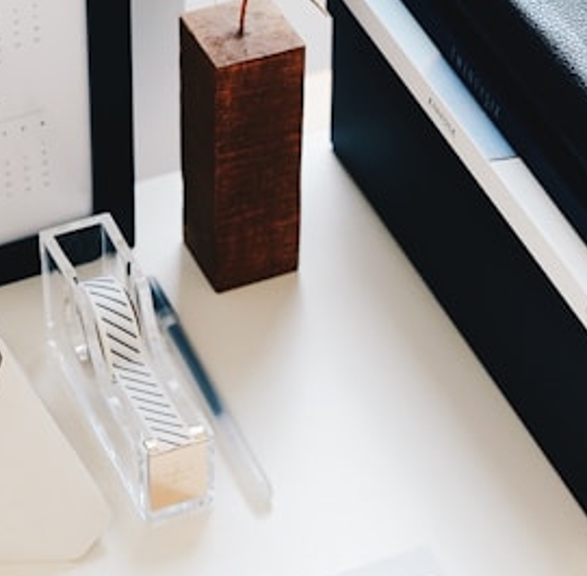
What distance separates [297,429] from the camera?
1061 millimetres

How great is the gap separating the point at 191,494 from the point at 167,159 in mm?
285

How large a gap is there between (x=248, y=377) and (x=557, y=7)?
25cm

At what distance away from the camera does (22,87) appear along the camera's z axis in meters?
1.07

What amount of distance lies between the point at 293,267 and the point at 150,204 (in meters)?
0.10

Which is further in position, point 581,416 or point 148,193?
point 148,193

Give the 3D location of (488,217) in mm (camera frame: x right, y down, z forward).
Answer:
(95, -34, 1032)

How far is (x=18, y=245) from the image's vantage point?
1.12 m

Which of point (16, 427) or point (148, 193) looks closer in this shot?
point (16, 427)

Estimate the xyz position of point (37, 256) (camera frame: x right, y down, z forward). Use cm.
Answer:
(-14, -2, 114)

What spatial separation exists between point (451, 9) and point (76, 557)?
0.32 m

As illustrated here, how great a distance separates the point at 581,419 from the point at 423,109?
0.59ft

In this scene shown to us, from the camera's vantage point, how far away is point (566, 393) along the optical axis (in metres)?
1.00

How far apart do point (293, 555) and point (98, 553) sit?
0.30 ft

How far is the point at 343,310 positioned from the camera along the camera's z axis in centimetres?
112

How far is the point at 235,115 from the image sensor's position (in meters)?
1.06

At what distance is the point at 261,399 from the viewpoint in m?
1.08

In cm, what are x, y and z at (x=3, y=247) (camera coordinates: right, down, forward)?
(-15, -2, 112)

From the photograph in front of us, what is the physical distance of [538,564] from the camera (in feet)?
3.29

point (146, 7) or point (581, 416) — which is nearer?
point (581, 416)

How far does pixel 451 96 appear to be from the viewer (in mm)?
1030
